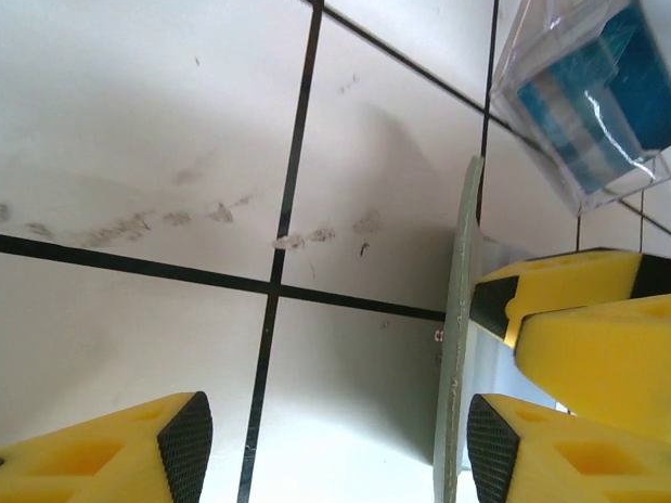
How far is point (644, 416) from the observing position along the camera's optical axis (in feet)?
0.29

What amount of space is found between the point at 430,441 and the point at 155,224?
5.35 inches

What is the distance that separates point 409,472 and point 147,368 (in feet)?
0.36

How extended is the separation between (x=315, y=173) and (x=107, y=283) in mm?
73

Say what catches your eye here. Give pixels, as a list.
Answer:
- clear plastic tray (530,49)
- holder (459,320)

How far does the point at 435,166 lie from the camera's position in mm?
183

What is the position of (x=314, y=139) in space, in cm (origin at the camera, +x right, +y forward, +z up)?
(-0.7, 14.7, 3.8)

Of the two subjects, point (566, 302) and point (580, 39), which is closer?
point (566, 302)

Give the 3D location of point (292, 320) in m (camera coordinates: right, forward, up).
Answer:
(-0.014, 0.138, -0.022)

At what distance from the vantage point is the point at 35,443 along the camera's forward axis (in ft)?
0.22

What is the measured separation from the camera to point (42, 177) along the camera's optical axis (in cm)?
9.9

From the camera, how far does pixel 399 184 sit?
170 millimetres

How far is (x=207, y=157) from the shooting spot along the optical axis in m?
0.12

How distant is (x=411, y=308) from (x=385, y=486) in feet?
0.22

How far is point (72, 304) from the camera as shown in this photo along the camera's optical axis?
10.2 cm

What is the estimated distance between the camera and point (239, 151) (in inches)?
5.11

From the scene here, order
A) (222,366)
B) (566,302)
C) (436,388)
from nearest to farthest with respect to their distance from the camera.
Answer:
(222,366), (566,302), (436,388)

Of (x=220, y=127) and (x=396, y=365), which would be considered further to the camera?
(x=396, y=365)
